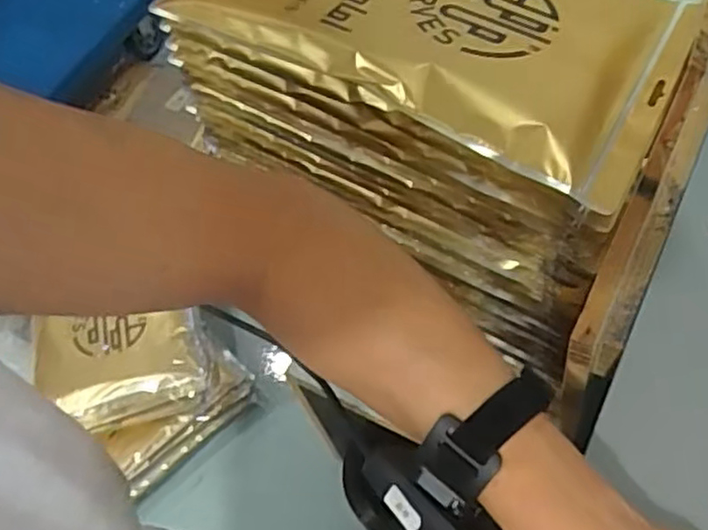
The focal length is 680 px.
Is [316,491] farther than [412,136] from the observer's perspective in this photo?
Yes

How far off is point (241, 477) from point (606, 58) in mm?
885

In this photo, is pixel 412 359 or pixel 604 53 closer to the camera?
pixel 412 359

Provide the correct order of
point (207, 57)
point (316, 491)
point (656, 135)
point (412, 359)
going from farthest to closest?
1. point (316, 491)
2. point (207, 57)
3. point (656, 135)
4. point (412, 359)

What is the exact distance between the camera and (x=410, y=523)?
348mm

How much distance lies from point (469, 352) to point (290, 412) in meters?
0.837

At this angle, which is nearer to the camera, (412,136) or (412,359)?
(412,359)

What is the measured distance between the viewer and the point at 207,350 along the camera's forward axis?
1.162 m

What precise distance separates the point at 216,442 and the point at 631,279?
0.862m

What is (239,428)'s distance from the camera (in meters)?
1.147

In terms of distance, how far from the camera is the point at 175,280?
314 millimetres

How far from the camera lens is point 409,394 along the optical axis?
0.327m

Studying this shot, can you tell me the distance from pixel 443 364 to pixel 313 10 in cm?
29.0

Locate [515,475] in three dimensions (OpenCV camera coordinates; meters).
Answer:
(0.075, 0.096, 0.307)

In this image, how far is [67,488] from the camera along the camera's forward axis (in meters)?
0.328

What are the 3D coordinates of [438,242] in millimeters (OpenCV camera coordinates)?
(70, -18, 544)

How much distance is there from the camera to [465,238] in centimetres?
52.6

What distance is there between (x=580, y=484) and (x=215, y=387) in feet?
2.853

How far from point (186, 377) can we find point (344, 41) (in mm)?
740

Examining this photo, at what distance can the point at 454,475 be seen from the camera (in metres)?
0.322

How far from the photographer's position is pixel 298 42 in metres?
0.477

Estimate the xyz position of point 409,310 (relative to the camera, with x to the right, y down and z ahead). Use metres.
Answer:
(0.028, 0.022, 0.331)

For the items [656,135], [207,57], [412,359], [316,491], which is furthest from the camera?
[316,491]
